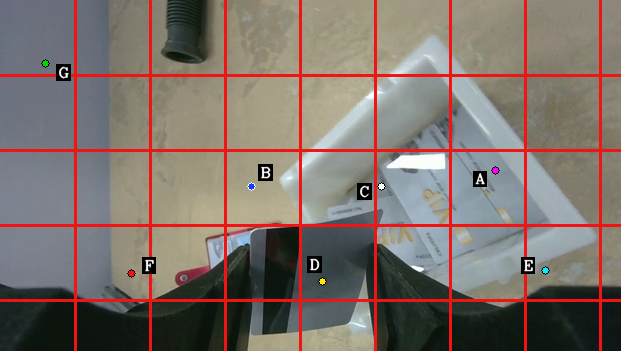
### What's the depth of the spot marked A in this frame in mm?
It's about 197 mm away.

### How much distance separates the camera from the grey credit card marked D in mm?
It's about 128 mm away.

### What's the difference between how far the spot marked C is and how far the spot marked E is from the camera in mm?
Approximately 62 mm.

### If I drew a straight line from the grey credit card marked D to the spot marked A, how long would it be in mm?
Roughly 138 mm in a straight line.

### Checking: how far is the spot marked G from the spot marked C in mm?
About 804 mm.

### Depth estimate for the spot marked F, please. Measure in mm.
Approximately 665 mm.

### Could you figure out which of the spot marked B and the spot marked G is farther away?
The spot marked G is the more distant one.

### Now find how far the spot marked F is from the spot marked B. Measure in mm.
About 456 mm.

